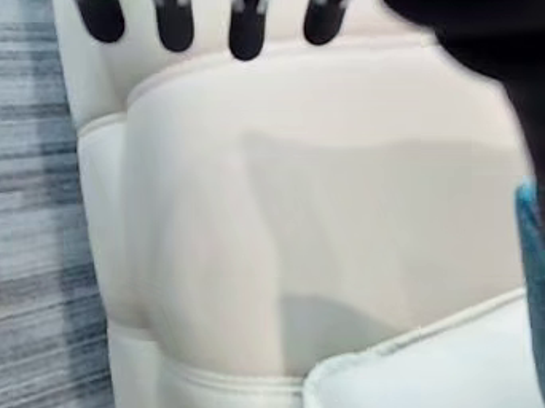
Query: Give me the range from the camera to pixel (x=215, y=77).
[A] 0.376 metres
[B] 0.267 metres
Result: [B] 0.267 metres
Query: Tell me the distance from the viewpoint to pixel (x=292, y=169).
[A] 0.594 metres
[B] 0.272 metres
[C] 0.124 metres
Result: [B] 0.272 metres
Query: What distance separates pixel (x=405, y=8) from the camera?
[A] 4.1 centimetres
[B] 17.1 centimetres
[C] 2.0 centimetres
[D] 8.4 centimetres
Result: [D] 8.4 centimetres
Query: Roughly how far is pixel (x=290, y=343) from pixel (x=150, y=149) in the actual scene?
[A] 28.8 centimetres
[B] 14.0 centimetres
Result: [B] 14.0 centimetres
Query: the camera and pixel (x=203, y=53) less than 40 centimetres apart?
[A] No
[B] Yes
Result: [B] Yes
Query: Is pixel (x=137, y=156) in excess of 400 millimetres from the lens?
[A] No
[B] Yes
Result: [A] No
